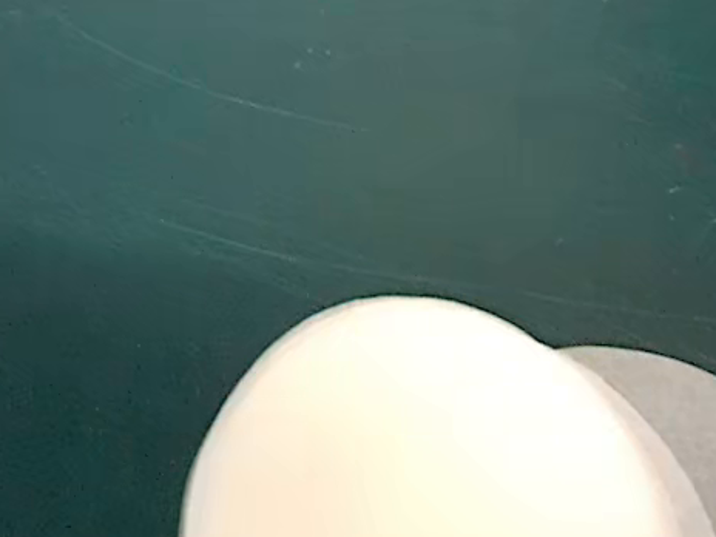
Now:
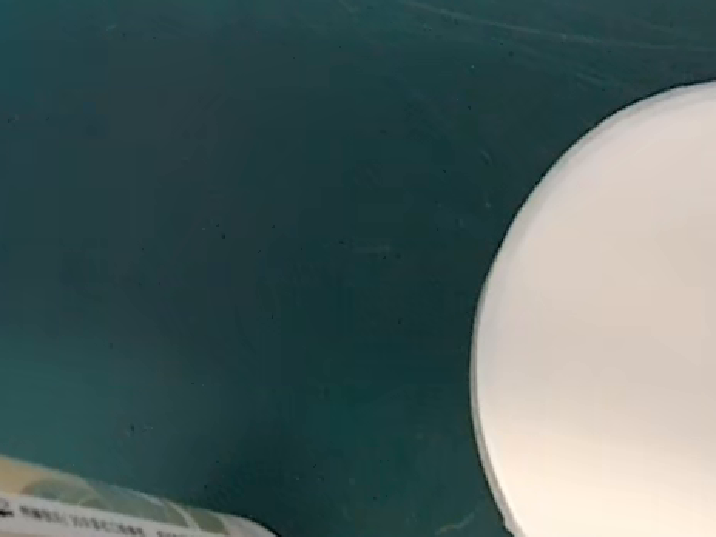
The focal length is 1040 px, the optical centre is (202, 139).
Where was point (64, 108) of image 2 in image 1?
out of view
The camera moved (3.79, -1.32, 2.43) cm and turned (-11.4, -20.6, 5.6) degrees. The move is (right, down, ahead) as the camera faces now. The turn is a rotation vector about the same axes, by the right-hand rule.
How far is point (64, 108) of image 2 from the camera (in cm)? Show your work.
Same point in image 1: out of view, so can't triangulate
Depth ≈ 37.8 cm
